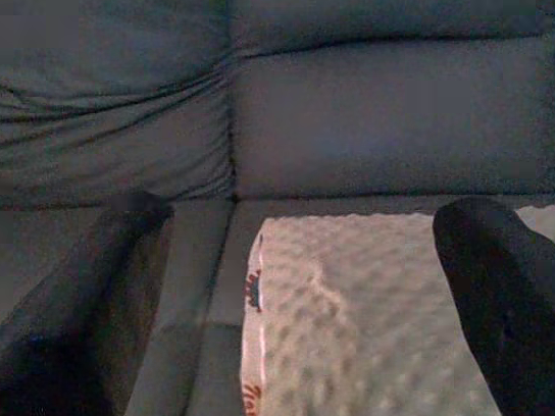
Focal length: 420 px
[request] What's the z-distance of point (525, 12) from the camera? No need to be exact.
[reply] 57 cm
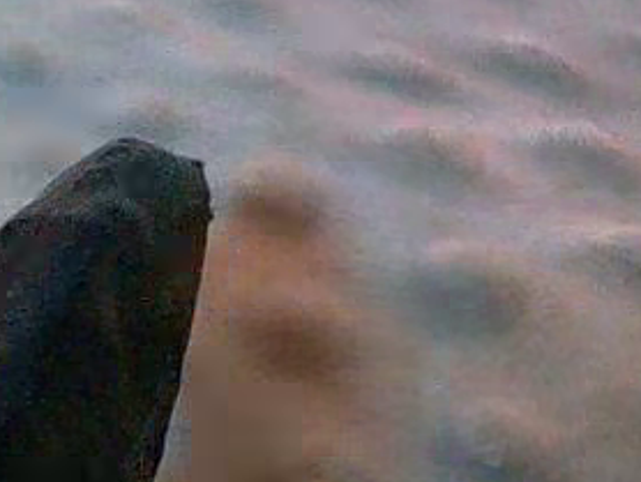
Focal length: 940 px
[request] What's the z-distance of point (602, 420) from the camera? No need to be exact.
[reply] 9 cm
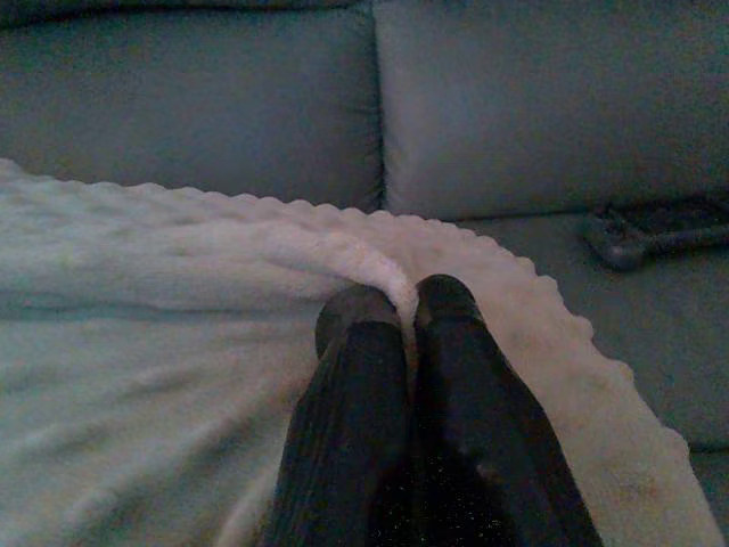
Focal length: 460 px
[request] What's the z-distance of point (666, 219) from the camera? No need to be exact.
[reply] 53 cm
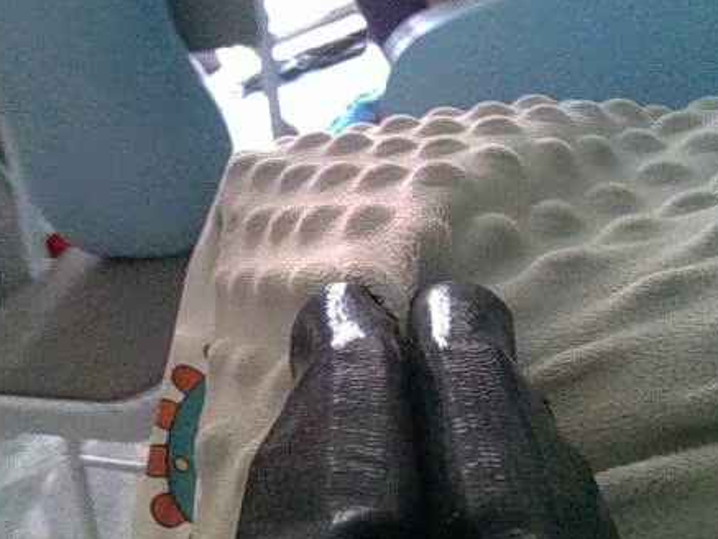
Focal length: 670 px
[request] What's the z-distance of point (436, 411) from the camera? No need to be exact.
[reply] 7 cm
